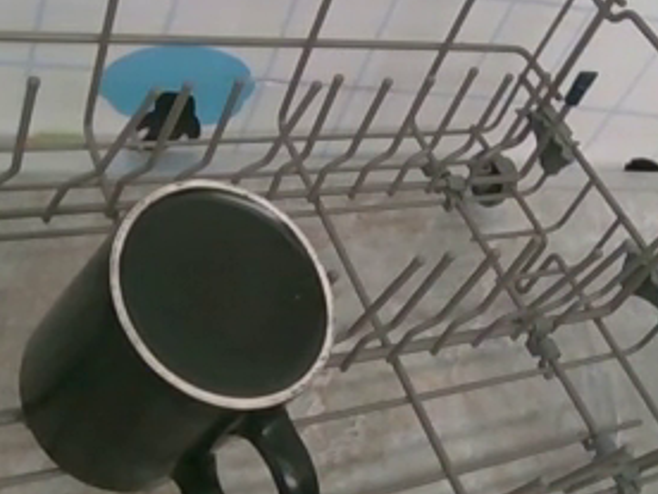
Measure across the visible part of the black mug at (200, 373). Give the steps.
Physical size ≈ 11.1 cm
Opposite edges: (143, 487), (281, 215)
Apparent size = √((281 − 143)² + (487 − 215)²) = 305 px
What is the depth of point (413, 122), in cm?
57.4
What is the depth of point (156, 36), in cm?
49.9
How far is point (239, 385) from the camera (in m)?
0.286
